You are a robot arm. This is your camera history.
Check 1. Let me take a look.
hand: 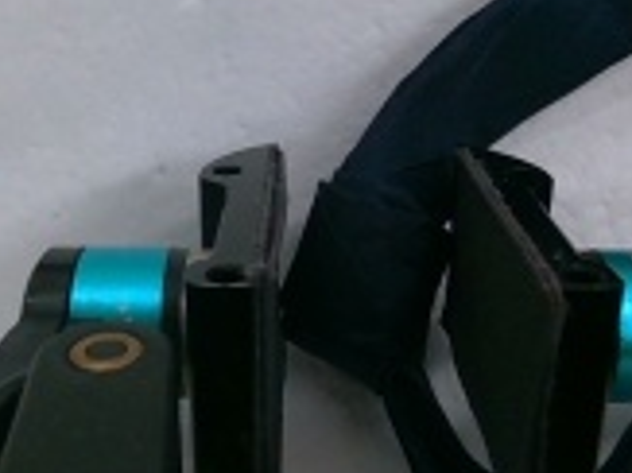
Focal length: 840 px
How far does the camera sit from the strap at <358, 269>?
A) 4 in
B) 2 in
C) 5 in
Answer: A
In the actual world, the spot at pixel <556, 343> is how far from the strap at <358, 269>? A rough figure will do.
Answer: 1 in.
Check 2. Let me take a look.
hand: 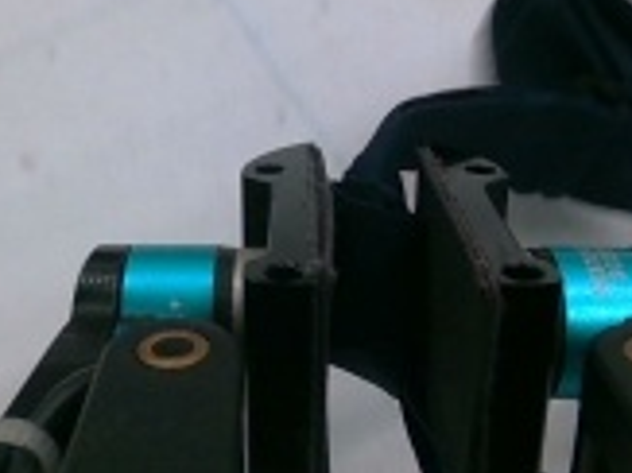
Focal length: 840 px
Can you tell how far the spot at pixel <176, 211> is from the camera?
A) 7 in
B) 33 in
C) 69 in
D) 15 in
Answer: A
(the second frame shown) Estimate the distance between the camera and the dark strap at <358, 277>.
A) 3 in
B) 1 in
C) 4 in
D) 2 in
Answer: C
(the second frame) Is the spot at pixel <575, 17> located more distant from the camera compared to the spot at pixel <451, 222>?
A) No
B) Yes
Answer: B
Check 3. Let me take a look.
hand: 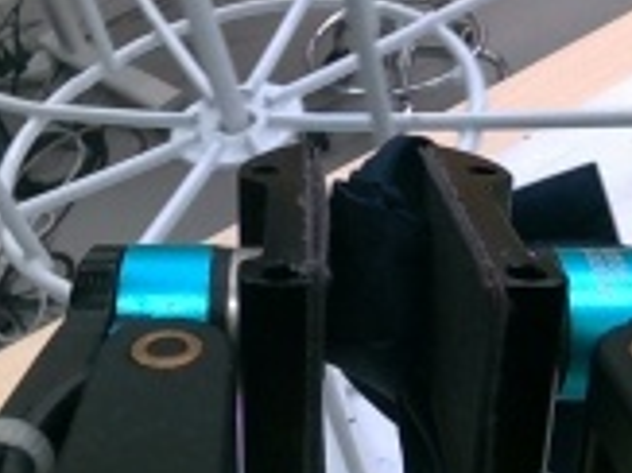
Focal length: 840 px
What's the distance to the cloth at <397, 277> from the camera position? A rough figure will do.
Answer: 4 in.
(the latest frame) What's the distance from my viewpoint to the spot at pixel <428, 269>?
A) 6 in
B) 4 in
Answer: B
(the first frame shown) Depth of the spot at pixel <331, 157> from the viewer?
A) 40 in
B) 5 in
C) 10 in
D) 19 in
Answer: B
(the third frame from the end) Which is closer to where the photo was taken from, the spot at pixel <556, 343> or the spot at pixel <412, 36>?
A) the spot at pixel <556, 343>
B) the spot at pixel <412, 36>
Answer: A
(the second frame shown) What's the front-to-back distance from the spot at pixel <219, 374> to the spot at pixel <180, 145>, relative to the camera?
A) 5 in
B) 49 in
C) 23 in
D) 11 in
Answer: A
